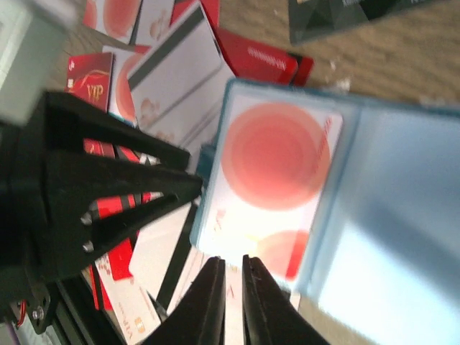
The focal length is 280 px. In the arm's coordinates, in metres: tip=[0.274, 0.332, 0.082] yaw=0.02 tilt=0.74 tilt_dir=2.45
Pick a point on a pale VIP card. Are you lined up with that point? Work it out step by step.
Pale VIP card: pixel (136, 315)
Where the gripper would land, going straight down: (295, 243)
Error right in the picture ≈ -0.146 m
Error up in the picture ≈ -0.084 m
Picture right, in the arm's axes = (cos(yaw), sin(yaw)) = (cos(0.02), sin(0.02)) = (1.000, 0.020)
Picture up, in the arm's axes = (-sin(yaw), cos(yaw)) = (-0.020, 1.000)
Move = error right × picture right + error up × picture up = -0.146 × (1.000, 0.020) + (-0.084) × (-0.020, 1.000) = (-0.144, -0.087) m
Goal = tip + move = (0.274, 0.332) + (-0.144, -0.087) = (0.130, 0.245) m
Distance to move = √((-0.144)² + (-0.087)²) = 0.168 m
Lined up (within 0.02 m)? 0.168 ≥ 0.02, so no
